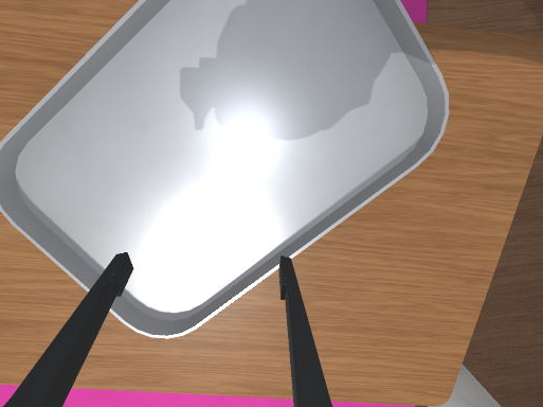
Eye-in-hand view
Distance from the fingertips to the tray at (225, 119): 117 millimetres.
The surface at (475, 114) is at a depth of 200 millimetres.
Measured along the approach axis, the fingertips are short of the surface at (414, 231) by 88 millimetres.
To line the gripper up with the surface at (475, 114), it needs to move 183 millimetres to the right.
The lateral move that lines the hand up with the surface at (414, 231) is 151 millimetres to the right.
